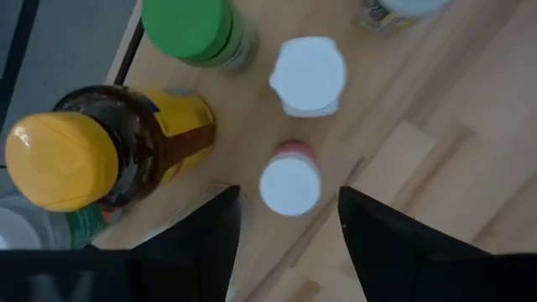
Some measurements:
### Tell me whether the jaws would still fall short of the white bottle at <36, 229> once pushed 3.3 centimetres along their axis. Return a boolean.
True

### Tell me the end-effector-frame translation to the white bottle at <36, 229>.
The TCP reaches the white bottle at <36, 229> after a tool-frame translation of 170 millimetres to the left, 56 millimetres down and 58 millimetres forward.

